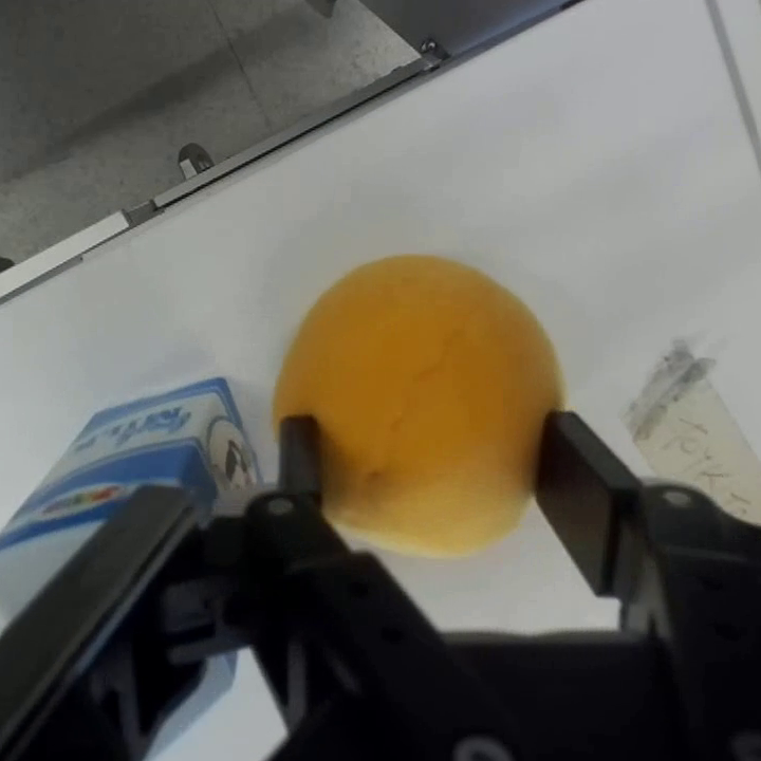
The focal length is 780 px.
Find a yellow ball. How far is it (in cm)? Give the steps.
Pixel: (420, 368)
Edge pixels: (284, 359), (539, 443)
Span in the image = sqrt((539 - 284)^2 + (443 - 359)^2) = 268 px
Actual span: about 5.9 cm
Depth = focal length * actual span / span in the image = 780 * 5.9 / 268 = 17.2 cm
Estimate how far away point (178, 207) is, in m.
0.208
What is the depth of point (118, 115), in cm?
100.5
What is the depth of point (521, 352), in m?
0.167
